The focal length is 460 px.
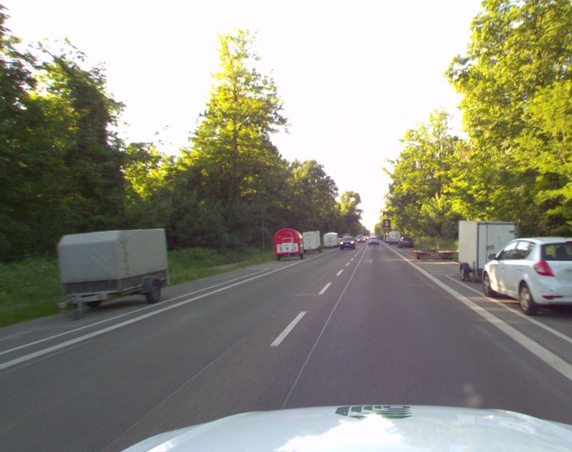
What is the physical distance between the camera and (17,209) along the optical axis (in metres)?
28.6

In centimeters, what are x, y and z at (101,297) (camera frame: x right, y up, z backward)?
(-429, -171, -1199)

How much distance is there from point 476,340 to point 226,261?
32275 mm

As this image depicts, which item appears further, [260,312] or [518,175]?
[518,175]

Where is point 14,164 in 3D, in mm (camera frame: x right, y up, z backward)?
(-13177, 3042, -25725)

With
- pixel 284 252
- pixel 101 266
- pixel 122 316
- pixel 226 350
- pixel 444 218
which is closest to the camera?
pixel 226 350

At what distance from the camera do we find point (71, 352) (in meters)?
7.35

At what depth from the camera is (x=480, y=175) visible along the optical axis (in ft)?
119

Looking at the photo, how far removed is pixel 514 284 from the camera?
8700 millimetres

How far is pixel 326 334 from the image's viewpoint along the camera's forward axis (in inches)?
281

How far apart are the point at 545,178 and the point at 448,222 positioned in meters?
28.5

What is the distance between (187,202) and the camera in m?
42.0

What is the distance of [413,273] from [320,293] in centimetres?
693

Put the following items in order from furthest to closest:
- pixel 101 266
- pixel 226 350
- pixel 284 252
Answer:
pixel 284 252 → pixel 101 266 → pixel 226 350

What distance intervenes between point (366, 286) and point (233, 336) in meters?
7.22

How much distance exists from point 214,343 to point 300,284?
8.43 metres

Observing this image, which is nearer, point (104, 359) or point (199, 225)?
point (104, 359)

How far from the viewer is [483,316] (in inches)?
320

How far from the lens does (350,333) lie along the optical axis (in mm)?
7105

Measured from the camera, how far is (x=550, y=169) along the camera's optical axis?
72.2 ft

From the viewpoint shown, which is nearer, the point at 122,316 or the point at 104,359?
the point at 104,359

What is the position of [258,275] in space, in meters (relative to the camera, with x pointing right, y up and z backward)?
(-1.08, -2.24, -21.37)

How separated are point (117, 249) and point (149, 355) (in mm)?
6040
